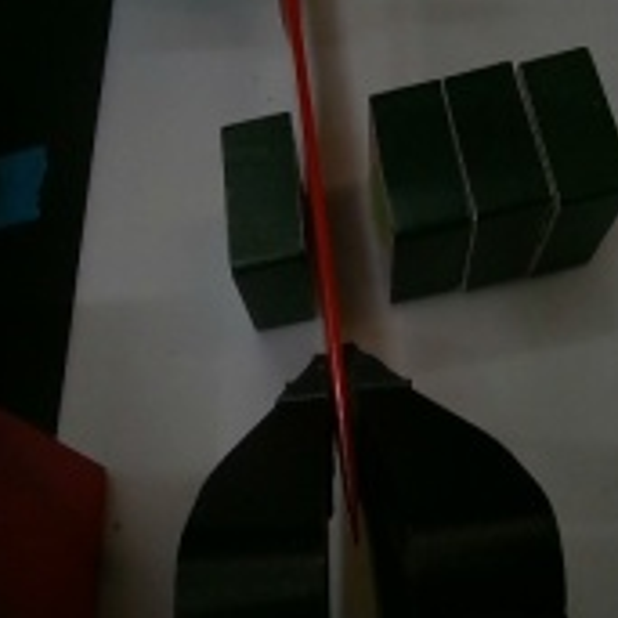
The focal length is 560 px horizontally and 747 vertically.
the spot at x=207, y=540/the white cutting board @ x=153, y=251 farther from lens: white cutting board @ x=153, y=251
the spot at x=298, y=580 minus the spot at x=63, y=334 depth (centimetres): -9.5
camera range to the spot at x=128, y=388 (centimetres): 15.9
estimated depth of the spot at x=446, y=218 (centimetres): 12.7
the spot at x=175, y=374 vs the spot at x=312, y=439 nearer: spot at x=312, y=439
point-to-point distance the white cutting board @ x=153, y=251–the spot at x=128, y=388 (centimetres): 3.2
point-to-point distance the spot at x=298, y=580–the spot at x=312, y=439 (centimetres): 2.6
